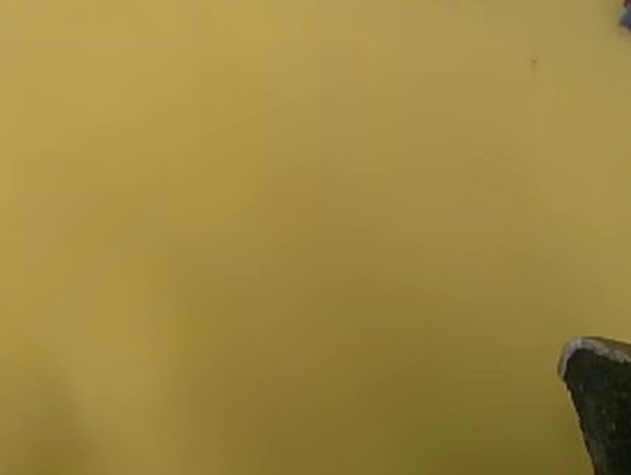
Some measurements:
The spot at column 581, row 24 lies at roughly 18.4 cm from the camera.
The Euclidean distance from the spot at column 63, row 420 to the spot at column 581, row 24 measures 12.5 cm.
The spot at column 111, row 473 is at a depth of 11.3 cm.
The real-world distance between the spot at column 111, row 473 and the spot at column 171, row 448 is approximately 0.8 cm.
